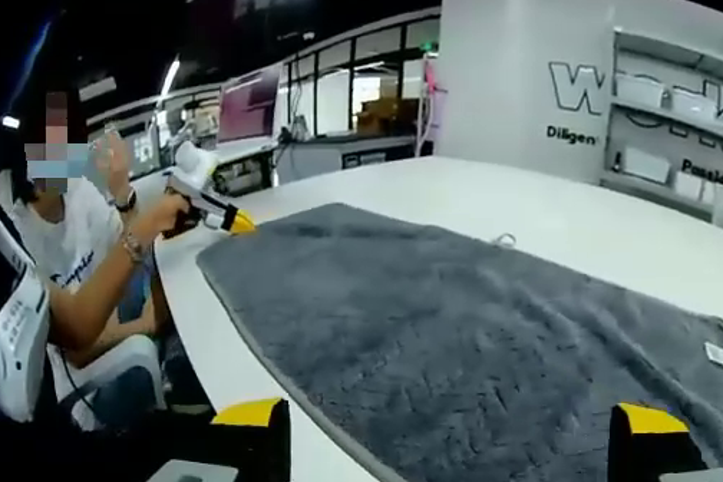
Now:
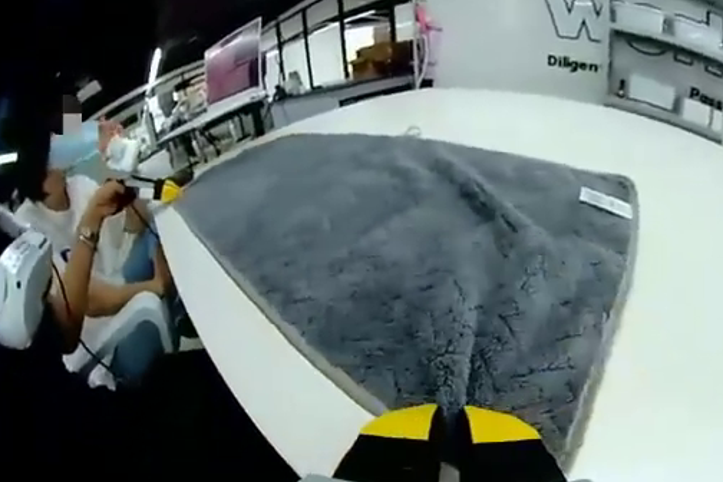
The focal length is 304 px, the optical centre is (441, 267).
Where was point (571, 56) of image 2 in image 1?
[570, 128]
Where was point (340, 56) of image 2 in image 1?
[346, 106]
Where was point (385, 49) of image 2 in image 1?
[390, 105]
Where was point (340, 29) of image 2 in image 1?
[349, 77]
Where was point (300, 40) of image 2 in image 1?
[309, 83]
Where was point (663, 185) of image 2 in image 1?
[666, 291]
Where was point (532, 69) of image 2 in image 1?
[531, 139]
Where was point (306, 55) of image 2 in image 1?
[313, 99]
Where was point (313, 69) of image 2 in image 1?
[318, 115]
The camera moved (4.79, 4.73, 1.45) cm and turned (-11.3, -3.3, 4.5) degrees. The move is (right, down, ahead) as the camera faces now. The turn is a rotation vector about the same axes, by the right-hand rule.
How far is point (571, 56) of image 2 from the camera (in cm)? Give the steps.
Match in image 1: (570, 128)
Lens distortion: too large to triangulate
Depth ≈ 203.7 cm
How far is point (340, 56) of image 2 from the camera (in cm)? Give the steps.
Match in image 1: (346, 106)
Lens distortion: too large to triangulate
Depth ≈ 379.5 cm
